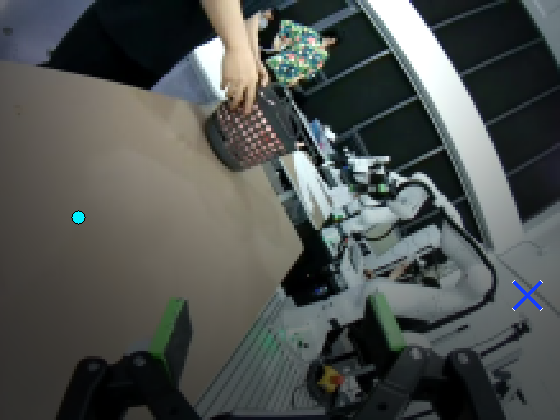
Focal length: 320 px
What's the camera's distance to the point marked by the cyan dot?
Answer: 37.2 cm
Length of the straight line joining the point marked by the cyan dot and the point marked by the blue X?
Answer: 389.4 cm
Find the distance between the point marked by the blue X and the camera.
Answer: 266.9 cm
